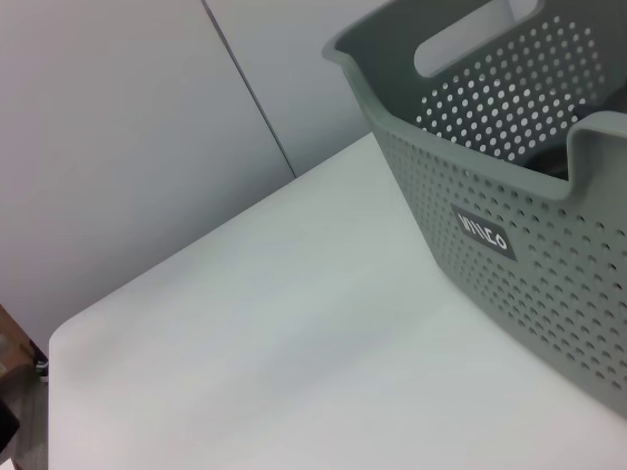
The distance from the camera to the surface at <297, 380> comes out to 49.9 centimeters.
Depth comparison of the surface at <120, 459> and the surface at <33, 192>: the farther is the surface at <33, 192>.
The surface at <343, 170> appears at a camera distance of 77.1 centimeters.
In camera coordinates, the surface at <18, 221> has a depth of 79.9 centimeters.
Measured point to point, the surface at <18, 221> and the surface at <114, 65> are 21.4 centimeters apart.
